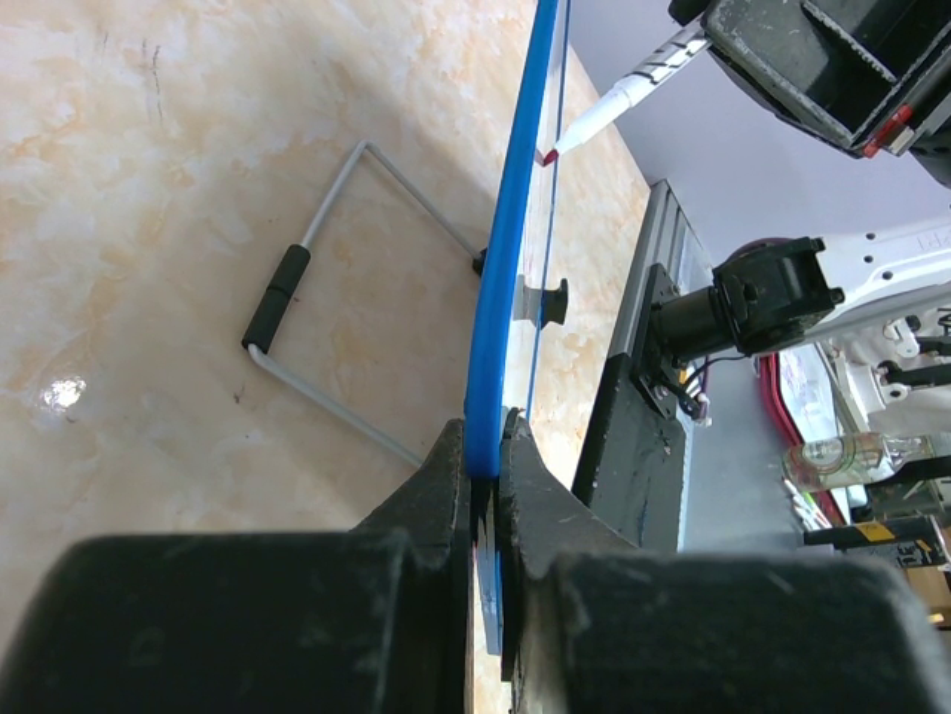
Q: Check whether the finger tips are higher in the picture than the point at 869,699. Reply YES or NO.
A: YES
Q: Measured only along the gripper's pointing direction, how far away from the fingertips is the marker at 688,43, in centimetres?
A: 12.2
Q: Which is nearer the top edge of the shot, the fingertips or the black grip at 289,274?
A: the black grip at 289,274
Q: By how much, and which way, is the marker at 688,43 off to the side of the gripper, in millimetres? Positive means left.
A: -66
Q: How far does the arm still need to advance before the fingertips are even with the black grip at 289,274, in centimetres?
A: 10.4
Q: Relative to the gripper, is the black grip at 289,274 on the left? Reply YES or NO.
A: YES
